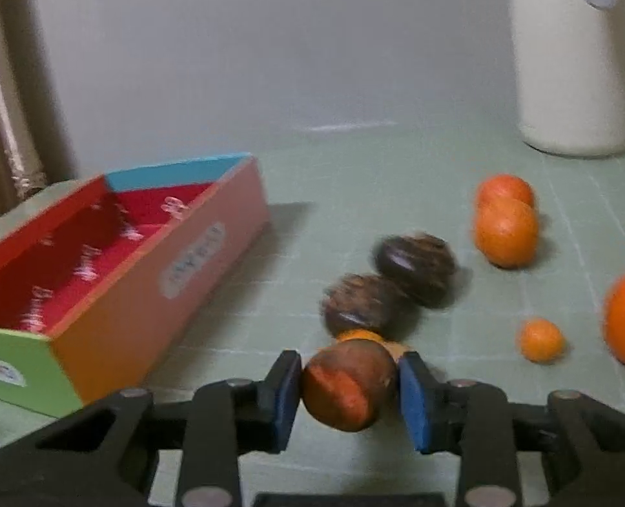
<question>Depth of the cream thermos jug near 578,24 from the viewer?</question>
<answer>34.2 cm</answer>
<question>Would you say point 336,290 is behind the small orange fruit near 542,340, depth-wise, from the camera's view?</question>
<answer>Yes</answer>
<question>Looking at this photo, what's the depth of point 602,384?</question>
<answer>17.5 cm</answer>
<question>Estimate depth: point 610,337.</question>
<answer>17.4 cm</answer>
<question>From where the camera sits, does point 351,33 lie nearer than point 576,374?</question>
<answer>No</answer>
